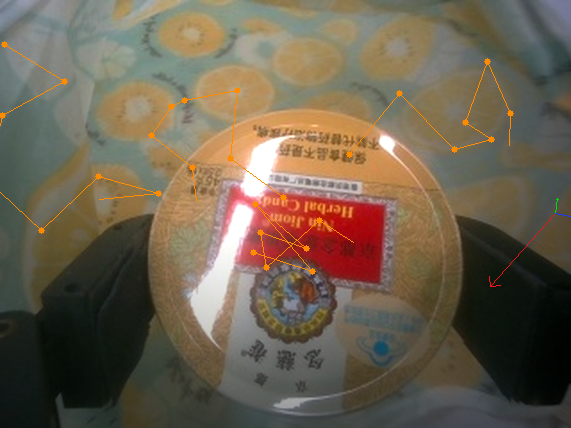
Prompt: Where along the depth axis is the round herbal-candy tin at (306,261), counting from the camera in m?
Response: 0.076 m

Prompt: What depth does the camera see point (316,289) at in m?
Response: 0.075 m

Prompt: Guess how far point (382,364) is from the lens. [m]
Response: 0.073 m

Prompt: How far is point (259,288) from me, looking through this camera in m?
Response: 0.075 m

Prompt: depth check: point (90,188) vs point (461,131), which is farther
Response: point (461,131)

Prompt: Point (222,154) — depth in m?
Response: 0.082 m

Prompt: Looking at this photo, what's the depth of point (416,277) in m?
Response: 0.076 m

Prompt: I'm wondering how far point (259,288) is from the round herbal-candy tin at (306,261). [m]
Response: 0.010 m

